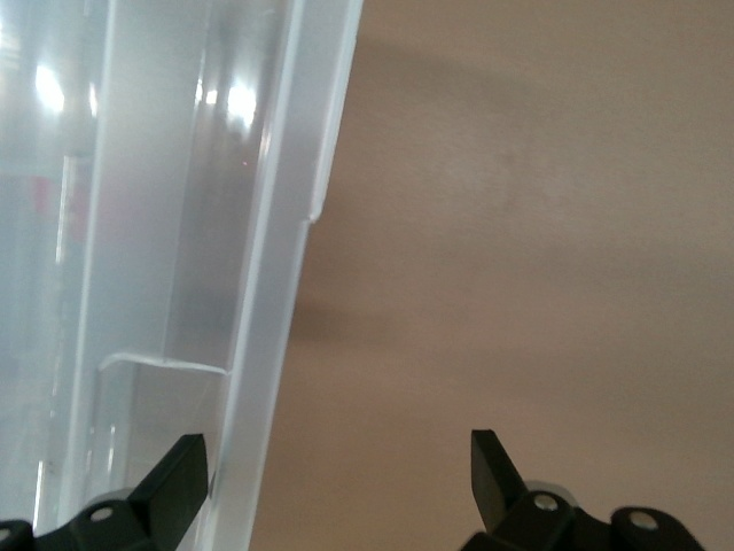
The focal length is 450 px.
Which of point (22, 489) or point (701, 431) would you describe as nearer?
point (22, 489)

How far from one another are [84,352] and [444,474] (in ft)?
0.86

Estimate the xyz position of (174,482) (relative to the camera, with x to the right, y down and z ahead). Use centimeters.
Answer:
(-5.5, 5.8, 12.4)

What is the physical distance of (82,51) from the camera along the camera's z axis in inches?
8.77

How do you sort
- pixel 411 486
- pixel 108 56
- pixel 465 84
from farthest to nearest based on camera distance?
pixel 411 486
pixel 465 84
pixel 108 56

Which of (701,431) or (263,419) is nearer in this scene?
(263,419)

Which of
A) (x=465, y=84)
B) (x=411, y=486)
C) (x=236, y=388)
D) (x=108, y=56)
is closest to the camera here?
(x=236, y=388)

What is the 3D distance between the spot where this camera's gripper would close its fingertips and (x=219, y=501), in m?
0.05

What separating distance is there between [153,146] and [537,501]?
9.28 inches

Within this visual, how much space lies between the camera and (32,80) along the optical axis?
8.82 inches

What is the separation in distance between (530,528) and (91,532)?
0.315ft

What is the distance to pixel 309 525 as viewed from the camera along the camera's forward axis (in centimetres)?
33.9

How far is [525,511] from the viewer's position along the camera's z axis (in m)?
0.10

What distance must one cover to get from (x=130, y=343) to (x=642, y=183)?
13.63 inches

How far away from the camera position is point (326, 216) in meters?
0.29

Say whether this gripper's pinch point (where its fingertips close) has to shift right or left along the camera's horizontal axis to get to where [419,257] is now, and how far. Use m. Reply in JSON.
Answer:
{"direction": "right", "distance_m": 0.045}

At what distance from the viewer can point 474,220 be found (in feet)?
1.00

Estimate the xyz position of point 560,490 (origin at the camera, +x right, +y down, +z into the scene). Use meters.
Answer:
(0.152, 0.171, 0.352)

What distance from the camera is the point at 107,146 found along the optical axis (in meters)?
0.23

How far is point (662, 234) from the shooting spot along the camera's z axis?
315 millimetres

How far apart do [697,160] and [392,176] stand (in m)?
0.21

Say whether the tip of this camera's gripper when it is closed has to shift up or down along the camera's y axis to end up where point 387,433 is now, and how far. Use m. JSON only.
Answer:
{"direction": "down", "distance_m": 0.057}

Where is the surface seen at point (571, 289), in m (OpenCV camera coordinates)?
(0.146, 0.009, 0.321)

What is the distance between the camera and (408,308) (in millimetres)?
314

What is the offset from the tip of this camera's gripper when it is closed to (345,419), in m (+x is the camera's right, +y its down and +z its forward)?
(-0.007, 0.045, 0.163)

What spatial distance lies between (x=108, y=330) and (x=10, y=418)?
0.07 m

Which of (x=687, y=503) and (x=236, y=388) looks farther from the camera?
(x=687, y=503)
